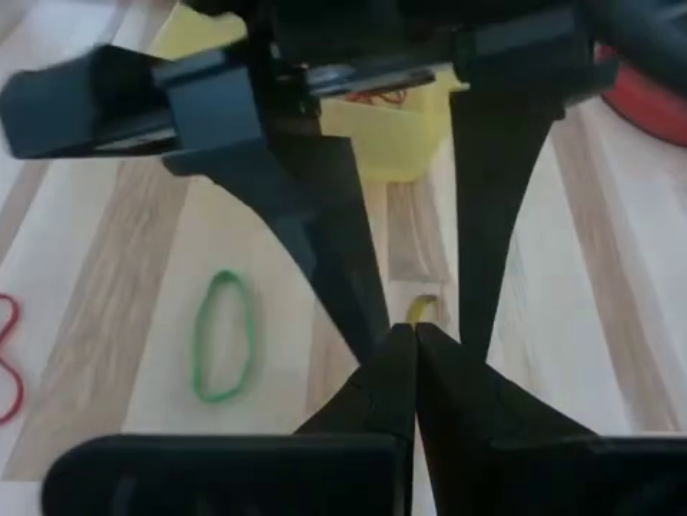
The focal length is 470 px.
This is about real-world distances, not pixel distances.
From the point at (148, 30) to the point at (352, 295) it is 37.3 cm.
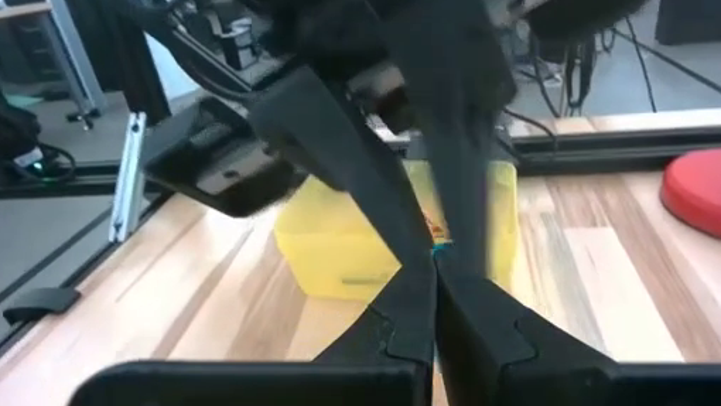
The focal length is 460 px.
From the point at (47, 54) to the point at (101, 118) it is 62.3 cm.
